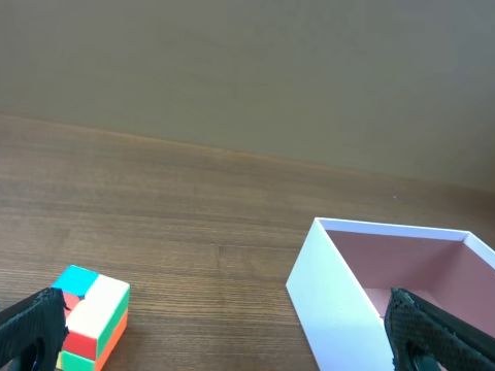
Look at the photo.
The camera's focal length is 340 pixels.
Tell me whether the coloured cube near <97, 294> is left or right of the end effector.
left
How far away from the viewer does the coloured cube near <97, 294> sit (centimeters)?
23.5
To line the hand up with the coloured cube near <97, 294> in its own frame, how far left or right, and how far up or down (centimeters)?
left 9.1 / down 10.0
